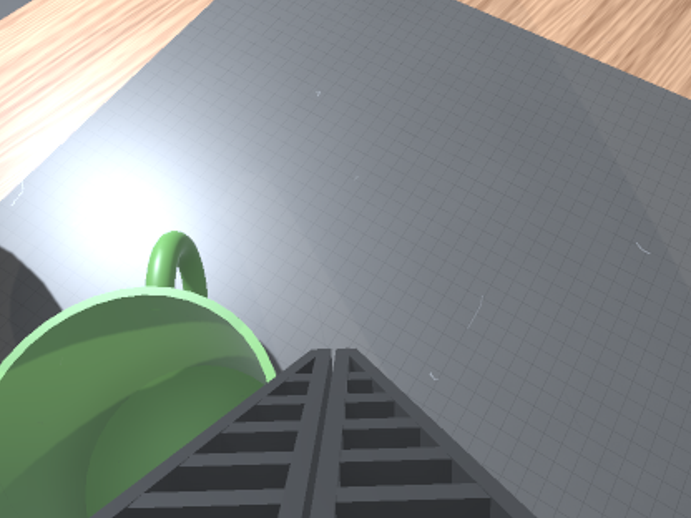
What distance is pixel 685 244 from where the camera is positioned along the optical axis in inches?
11.80

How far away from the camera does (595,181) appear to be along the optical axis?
0.317 metres

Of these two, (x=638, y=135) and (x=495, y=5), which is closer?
(x=638, y=135)

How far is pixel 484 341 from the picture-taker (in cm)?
28.2

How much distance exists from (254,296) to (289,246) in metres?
0.030

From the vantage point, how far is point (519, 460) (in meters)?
0.260

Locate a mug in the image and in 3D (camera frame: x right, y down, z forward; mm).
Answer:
(100, 404), at (-98, 58, 256)

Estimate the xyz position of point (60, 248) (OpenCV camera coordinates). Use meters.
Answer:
(-0.139, -0.006, 0.310)

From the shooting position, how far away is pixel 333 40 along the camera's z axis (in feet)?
1.198

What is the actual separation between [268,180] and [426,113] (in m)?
0.096

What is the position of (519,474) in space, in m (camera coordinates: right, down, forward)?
(0.072, 0.089, 0.257)

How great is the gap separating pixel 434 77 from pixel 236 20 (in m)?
0.128

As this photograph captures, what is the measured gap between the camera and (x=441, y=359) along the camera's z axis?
0.916ft

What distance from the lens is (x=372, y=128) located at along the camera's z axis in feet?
1.102

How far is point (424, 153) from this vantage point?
32.8cm

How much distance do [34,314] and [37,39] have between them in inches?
7.08
